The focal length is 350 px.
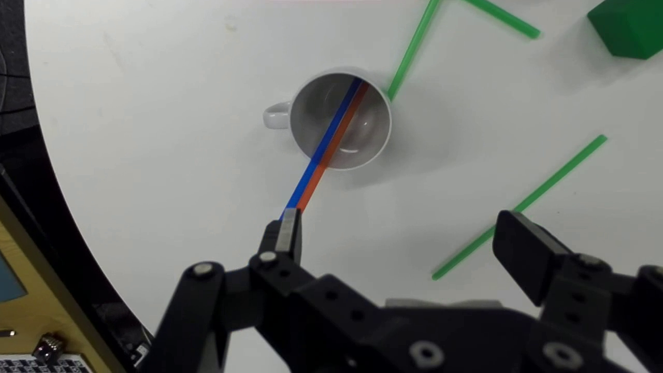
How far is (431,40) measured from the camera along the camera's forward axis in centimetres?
35.8

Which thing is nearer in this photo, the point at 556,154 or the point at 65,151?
the point at 556,154

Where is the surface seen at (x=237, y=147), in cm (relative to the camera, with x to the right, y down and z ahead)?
(-11.1, -4.8, 44.4)

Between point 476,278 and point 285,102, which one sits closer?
point 285,102

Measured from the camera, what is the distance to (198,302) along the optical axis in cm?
9.5

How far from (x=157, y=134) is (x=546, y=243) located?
0.452m

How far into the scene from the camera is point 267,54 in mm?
392

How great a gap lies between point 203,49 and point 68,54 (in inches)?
7.13

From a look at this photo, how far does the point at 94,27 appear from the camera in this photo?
16.38 inches

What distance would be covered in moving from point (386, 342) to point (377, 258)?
0.414m

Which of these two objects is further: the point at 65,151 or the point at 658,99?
the point at 65,151

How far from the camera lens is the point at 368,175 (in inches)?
16.92

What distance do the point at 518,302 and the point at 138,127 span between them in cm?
54.8

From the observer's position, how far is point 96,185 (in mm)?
512

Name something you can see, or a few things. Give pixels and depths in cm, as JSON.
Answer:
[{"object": "blue straw", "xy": [327, 134], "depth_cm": 34.2}]

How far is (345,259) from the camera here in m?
0.487

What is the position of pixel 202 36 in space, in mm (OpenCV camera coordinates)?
(-138, -167, 396)

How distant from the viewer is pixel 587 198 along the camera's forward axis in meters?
0.397
